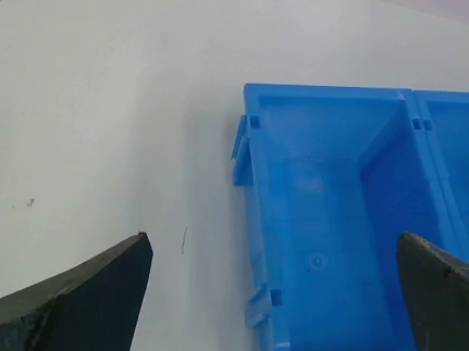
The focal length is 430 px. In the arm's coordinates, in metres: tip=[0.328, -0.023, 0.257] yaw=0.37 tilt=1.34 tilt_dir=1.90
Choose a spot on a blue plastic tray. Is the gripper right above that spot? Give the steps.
Blue plastic tray: at (344, 168)
Going straight down, the gripper lands at: (216, 337)
Offset right in the picture ≈ 0.125 m
Offset up in the picture ≈ 0.176 m
Picture right, in the arm's axes = (cos(yaw), sin(yaw)) = (cos(0.37), sin(0.37)) = (0.932, 0.362)
Picture up, in the arm's axes = (-sin(yaw), cos(yaw)) = (-0.362, 0.932)
Move = offset right * picture right + offset up * picture up = 0.125 * (0.932, 0.362) + 0.176 * (-0.362, 0.932) = (0.053, 0.209) m
New position = tip + move = (0.328, -0.023) + (0.053, 0.209) = (0.381, 0.186) m
Distance to move = sqrt(0.053^2 + 0.209^2) = 0.216 m
Lined up (within 0.02 m)? 0.216 >= 0.02, so no
